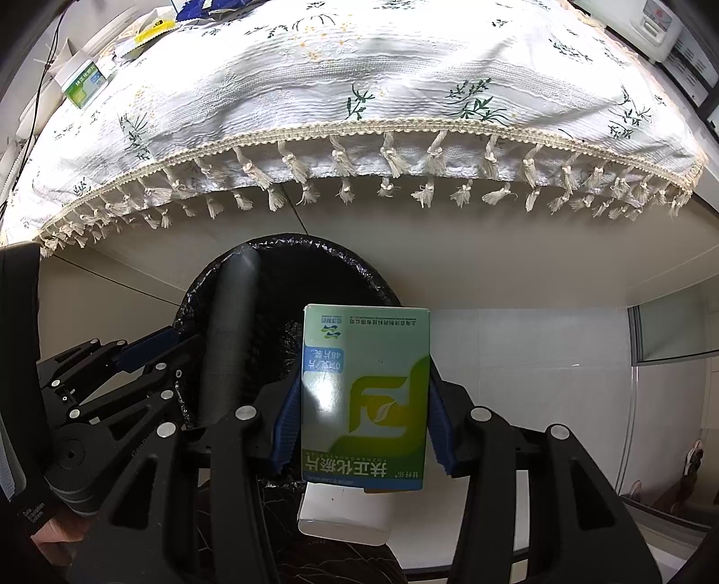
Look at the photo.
How far off is the green medicine box near (366, 395) from whoever took this picture? (Use "null" if it's out of view.) Approximately 9.5 cm.
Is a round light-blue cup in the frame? nope
